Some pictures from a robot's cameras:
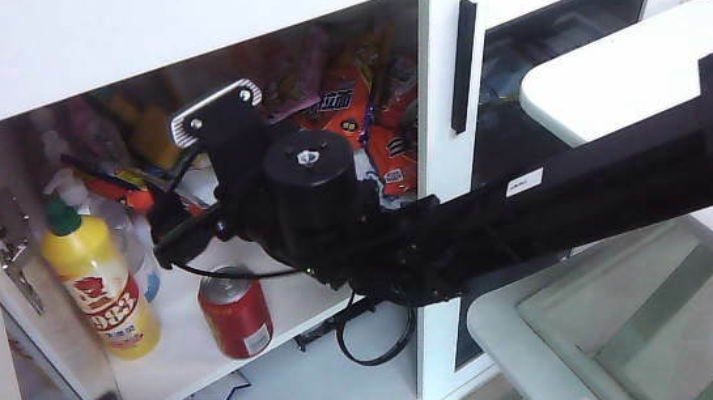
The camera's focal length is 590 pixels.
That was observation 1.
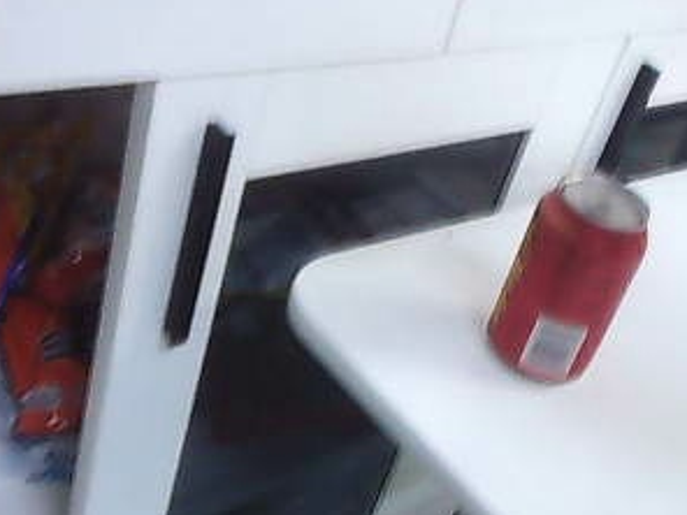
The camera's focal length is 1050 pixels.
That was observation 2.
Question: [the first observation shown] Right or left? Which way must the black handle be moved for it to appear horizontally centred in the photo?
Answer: Left

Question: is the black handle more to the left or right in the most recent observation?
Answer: Left

